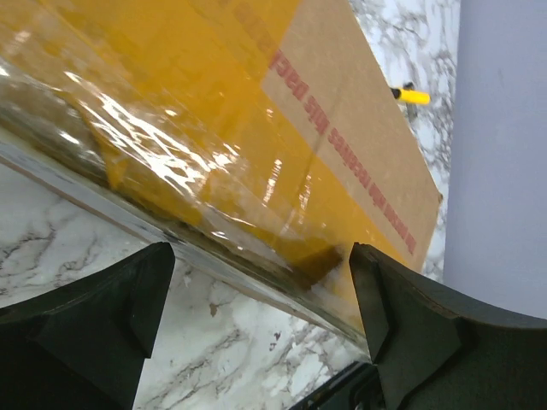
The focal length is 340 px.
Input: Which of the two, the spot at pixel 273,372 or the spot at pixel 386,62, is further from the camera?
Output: Looks like the spot at pixel 386,62.
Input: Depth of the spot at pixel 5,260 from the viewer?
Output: Close to 17.9 centimeters.
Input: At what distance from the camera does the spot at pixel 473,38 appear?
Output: I'd say 67.2 centimeters.
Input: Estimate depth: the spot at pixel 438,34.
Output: About 58.9 centimeters from the camera.
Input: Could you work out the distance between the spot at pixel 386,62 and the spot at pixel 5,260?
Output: Approximately 47.4 centimeters.
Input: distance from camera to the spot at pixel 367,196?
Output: Roughly 16.8 centimeters from the viewpoint.
